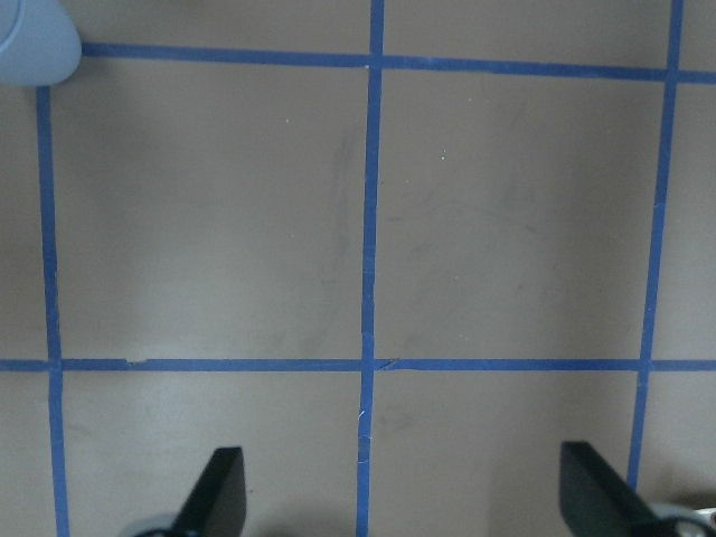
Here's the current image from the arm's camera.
What distance is pixel x=76, y=53 from the camera at? Round it. Write numbers in words.
thirty-six centimetres
Range to pixel x=644, y=457? Round it. Write numbers in words.
forty-six centimetres
I want to know how far pixel x=212, y=55 is from the camera. Round it. Write numbers in words.
thirty-eight centimetres
Camera distance of pixel x=177, y=214? Round it. Write numbers in words.
forty centimetres
please estimate depth for pixel x=565, y=59
Round it. Write numbers in words.
forty centimetres
Report the depth value at pixel x=589, y=156. Round it. Write numbers in words.
forty-one centimetres
what depth is pixel x=433, y=236 at
Round it. Write numbers in words.
forty-one centimetres
